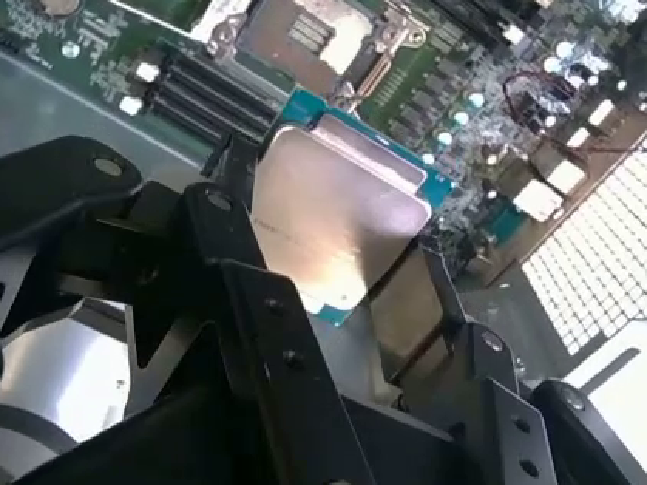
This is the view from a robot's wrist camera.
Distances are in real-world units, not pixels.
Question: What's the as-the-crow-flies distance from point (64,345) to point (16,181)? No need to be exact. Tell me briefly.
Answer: Around 0.34 meters, point to point.

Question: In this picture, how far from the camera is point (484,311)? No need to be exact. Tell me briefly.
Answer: 0.32 meters.

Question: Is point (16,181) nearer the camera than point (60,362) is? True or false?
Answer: True

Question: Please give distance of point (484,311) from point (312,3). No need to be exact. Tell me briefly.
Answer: Around 0.18 meters.

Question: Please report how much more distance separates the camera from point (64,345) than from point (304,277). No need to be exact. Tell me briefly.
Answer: About 0.24 meters.

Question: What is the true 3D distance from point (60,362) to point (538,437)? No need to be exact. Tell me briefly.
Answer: Somewhere around 0.36 meters.

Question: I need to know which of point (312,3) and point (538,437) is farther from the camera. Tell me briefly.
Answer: Looks like point (312,3).

